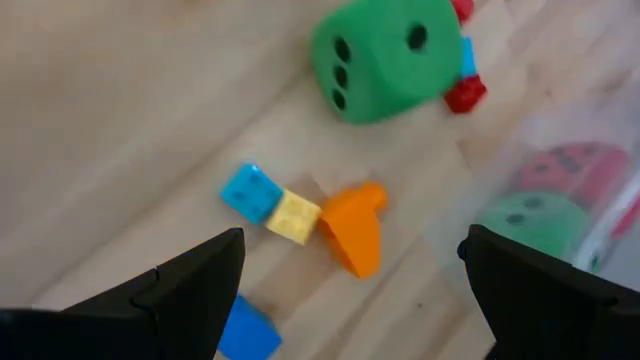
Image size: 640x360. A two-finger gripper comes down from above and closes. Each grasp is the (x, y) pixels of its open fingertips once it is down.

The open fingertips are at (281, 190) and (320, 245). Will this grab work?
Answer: No

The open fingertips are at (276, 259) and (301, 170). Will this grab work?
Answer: Yes

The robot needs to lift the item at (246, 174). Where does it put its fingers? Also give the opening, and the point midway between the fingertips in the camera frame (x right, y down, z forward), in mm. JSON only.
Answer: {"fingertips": [[293, 253], [309, 184]], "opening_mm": 56, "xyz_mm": [-17, 28, 257]}

